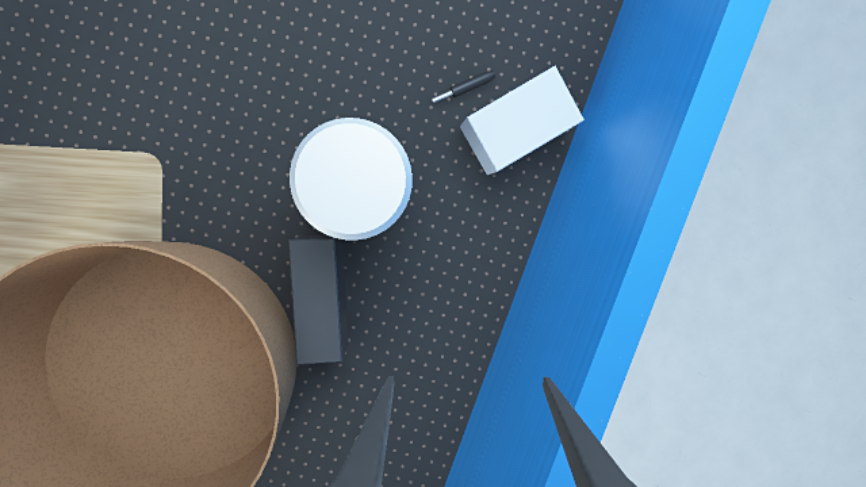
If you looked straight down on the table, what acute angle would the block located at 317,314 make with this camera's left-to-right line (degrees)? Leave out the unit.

88

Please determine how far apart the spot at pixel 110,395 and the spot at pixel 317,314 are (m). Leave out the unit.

0.195

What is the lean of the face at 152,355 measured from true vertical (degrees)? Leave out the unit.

90

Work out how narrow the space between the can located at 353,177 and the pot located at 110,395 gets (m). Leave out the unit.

0.071

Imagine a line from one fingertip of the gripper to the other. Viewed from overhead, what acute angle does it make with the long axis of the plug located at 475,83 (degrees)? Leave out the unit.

24

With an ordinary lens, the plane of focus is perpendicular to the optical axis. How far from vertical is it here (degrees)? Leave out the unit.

84

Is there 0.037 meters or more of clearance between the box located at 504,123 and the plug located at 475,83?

no

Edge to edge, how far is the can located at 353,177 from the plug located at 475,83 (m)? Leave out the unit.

0.052

